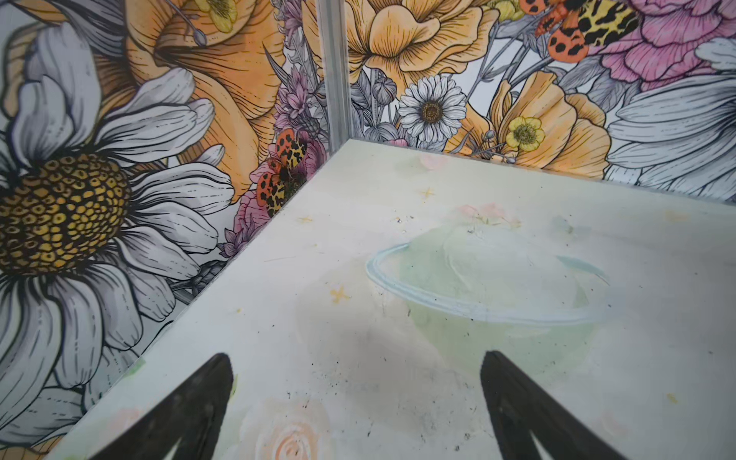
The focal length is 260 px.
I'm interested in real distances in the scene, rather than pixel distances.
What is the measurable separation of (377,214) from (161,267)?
0.277m

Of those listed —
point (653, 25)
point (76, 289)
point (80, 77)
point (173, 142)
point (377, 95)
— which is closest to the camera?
point (80, 77)

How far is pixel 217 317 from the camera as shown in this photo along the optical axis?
282 mm

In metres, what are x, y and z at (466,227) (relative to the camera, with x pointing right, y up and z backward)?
(0.149, -0.008, -0.359)

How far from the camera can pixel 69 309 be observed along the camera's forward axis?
0.232 m

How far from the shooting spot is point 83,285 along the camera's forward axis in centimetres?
23.7

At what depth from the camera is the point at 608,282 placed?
28.5cm

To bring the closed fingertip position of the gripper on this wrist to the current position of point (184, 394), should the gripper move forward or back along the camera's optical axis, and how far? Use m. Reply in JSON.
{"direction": "back", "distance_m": 0.022}

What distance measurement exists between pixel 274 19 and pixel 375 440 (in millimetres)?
477

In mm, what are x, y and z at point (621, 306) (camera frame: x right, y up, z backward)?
(271, -82, -266)

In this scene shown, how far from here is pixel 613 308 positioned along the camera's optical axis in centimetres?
26.5

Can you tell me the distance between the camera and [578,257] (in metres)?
0.311

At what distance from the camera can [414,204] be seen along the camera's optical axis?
1.308 feet

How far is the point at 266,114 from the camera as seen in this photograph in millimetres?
394

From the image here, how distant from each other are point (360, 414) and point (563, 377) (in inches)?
7.04

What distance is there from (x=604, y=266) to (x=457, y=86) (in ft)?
1.096

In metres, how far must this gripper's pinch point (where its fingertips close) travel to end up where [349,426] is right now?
0.155

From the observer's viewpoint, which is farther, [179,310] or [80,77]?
[179,310]

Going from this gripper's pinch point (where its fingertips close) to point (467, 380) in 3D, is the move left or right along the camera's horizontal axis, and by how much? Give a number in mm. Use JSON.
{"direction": "right", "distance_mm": 97}

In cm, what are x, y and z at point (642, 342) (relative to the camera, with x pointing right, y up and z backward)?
(26.5, -10.5, -24.1)

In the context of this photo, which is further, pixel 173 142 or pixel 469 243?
pixel 469 243

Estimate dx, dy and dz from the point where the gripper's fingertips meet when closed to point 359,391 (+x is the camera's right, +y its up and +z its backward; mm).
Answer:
(1, -88, -132)

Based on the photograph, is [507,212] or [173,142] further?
[507,212]

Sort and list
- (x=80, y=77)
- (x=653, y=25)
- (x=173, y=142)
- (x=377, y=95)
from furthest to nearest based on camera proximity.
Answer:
1. (x=377, y=95)
2. (x=653, y=25)
3. (x=173, y=142)
4. (x=80, y=77)

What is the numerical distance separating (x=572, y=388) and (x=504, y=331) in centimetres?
6.0

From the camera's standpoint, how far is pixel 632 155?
40.9cm

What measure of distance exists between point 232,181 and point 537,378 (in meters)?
0.404
